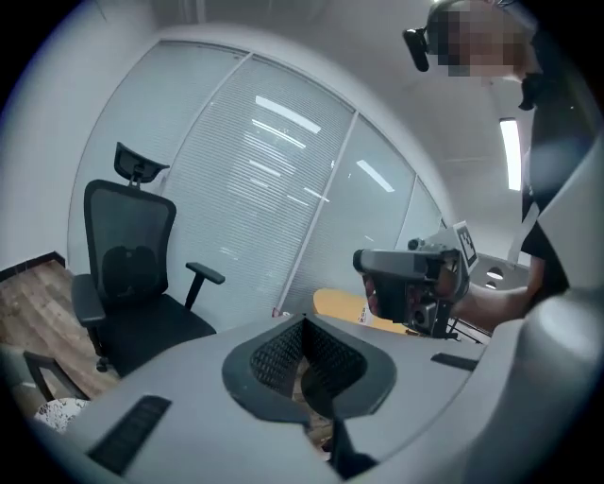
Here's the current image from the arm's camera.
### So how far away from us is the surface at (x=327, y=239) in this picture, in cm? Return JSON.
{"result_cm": 117.3}

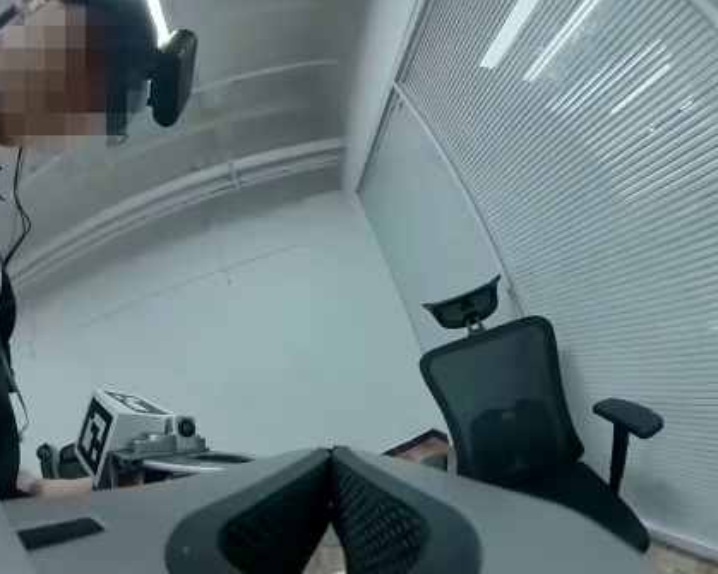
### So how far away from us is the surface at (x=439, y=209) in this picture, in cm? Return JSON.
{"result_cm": 146.0}

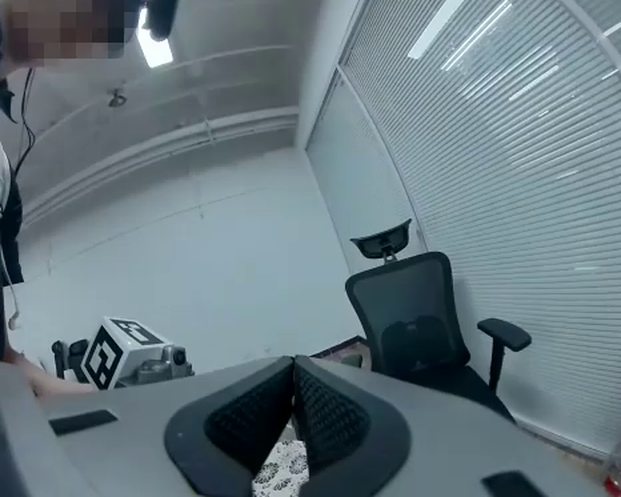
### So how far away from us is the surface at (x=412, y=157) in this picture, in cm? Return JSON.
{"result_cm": 100.7}

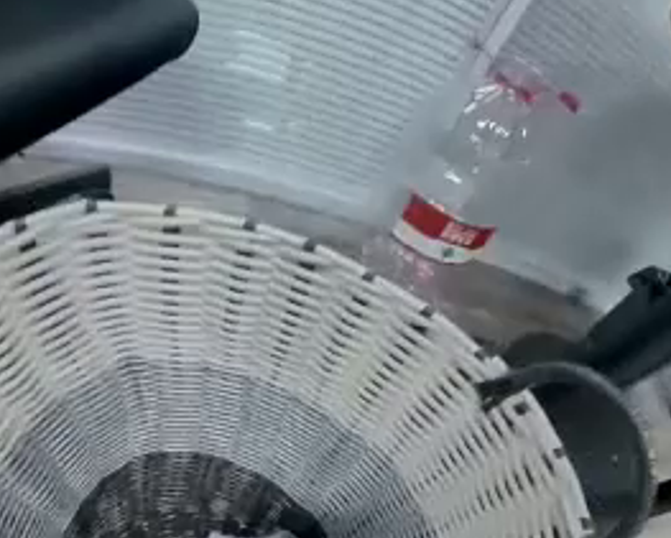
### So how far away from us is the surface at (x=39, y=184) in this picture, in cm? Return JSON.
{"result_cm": 60.7}

